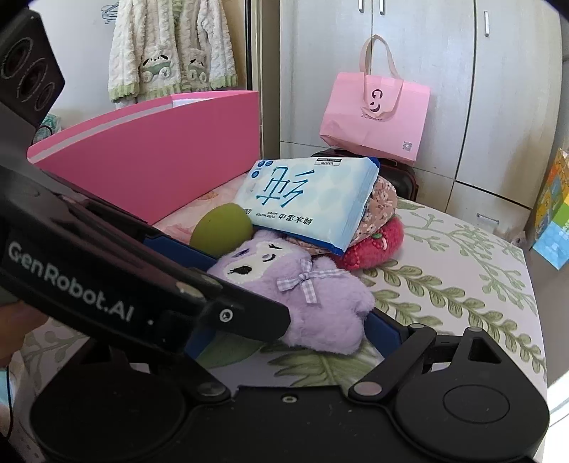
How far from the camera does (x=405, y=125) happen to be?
65.3 cm

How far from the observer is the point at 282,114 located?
0.955 m

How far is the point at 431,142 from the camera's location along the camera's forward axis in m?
0.749

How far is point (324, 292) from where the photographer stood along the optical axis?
125 mm

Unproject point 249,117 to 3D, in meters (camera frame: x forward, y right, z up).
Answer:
(0.308, -0.050, 0.173)

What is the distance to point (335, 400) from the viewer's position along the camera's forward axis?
0.172 ft

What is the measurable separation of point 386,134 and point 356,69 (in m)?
0.284

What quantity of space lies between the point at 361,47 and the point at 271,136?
2.134 feet

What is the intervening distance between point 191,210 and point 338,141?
645 mm

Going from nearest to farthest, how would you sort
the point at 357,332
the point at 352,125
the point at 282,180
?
the point at 357,332
the point at 282,180
the point at 352,125

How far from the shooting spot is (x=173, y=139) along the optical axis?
0.224 m

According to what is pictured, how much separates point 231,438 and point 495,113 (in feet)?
3.239

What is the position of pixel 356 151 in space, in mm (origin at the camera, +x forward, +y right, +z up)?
(773, 214, 316)

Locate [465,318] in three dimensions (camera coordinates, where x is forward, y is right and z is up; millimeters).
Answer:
(160, 132, -49)

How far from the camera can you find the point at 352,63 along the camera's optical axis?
0.719 m

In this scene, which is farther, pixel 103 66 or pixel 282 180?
pixel 103 66

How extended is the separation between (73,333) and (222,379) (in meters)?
0.121

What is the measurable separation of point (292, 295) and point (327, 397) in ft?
0.240

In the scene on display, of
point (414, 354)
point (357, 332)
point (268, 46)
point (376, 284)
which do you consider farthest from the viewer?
point (268, 46)

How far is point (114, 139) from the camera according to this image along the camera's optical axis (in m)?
0.170

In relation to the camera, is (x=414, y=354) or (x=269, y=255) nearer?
(x=414, y=354)

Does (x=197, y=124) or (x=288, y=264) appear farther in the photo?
(x=197, y=124)

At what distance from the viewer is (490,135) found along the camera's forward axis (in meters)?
0.620
